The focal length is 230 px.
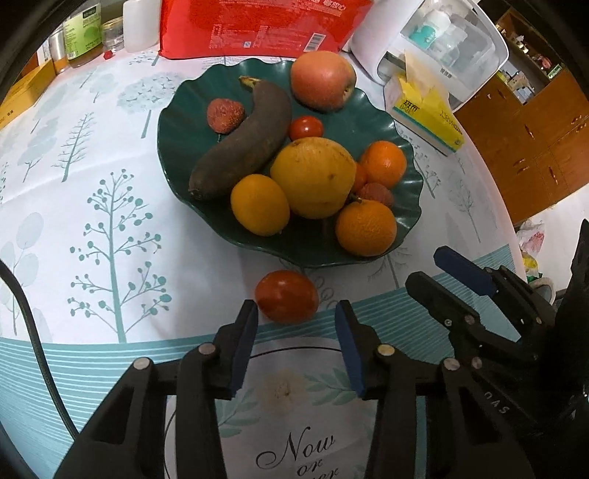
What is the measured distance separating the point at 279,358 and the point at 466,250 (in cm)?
26.8

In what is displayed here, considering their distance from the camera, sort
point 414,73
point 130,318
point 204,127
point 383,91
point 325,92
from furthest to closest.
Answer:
point 383,91, point 414,73, point 325,92, point 204,127, point 130,318

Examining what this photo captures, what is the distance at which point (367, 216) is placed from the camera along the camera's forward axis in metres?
0.129

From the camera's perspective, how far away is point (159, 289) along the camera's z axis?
12.2 centimetres

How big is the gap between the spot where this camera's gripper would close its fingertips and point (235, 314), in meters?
0.036

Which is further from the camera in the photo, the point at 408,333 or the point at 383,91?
the point at 383,91

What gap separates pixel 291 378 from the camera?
13.0 cm

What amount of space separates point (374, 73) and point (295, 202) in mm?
352

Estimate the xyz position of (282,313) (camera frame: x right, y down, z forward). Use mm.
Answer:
(-6, 35, 122)

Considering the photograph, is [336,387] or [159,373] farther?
[336,387]

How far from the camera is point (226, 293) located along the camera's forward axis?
136 mm

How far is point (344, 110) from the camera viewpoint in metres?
0.225

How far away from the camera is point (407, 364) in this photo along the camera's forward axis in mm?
66

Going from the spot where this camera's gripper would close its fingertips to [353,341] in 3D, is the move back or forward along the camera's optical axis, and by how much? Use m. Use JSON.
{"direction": "back", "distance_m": 0.044}

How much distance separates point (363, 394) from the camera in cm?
6.4

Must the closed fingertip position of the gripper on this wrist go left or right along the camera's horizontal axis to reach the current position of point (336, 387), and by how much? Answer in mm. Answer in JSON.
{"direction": "right", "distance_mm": 31}

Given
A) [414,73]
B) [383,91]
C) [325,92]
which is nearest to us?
[325,92]

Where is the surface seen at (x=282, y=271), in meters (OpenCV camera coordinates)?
(-0.006, 0.013, 0.128)

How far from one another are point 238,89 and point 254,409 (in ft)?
0.909

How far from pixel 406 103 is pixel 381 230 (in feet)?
0.811

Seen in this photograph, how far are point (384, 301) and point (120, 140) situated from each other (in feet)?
0.882

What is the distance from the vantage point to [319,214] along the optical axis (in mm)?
138

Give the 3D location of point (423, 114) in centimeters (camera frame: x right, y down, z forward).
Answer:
(19.0, -19.8, 24.6)

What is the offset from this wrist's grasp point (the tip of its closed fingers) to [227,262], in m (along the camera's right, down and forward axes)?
(-0.042, -0.026, 0.011)

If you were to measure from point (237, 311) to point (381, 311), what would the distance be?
0.111 metres

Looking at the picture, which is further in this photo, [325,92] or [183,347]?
[325,92]

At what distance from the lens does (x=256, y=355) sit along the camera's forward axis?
0.422ft
